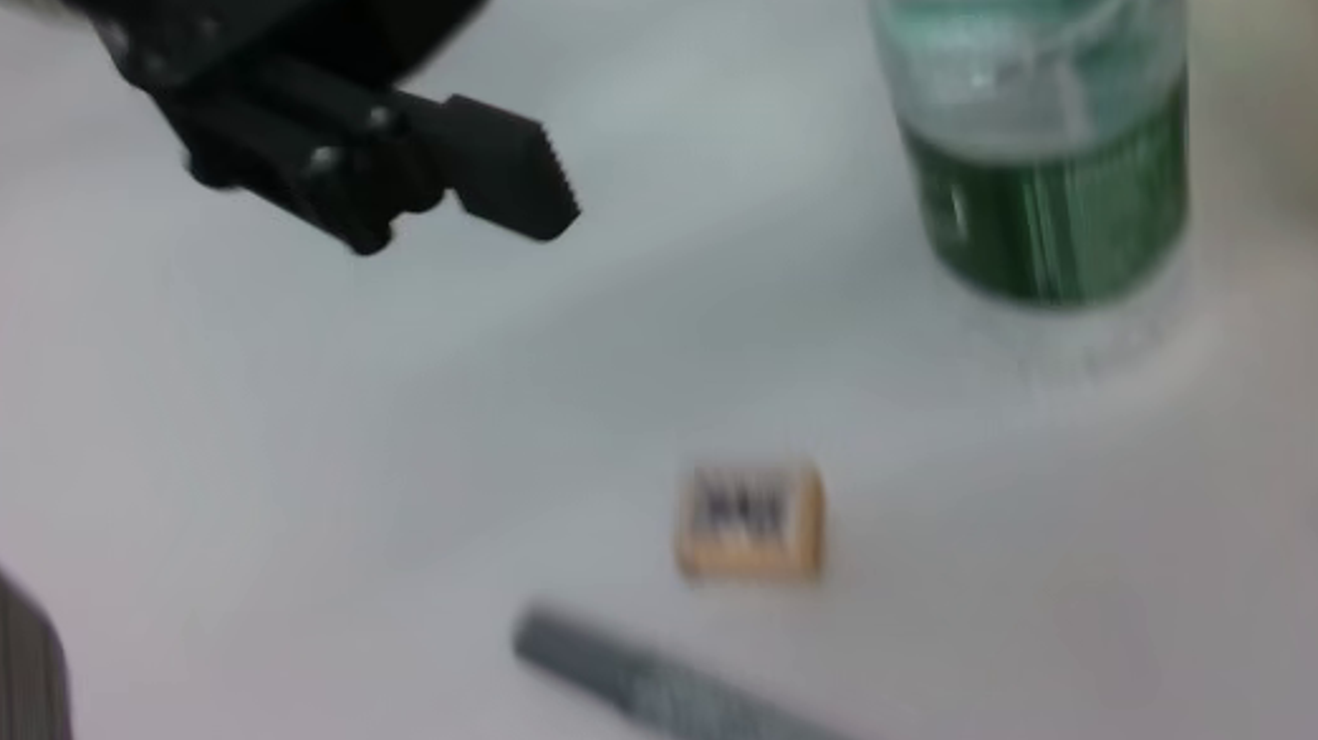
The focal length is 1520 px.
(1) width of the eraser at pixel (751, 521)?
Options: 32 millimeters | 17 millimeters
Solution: 32 millimeters
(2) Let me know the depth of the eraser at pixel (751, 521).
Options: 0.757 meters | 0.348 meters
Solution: 0.348 meters
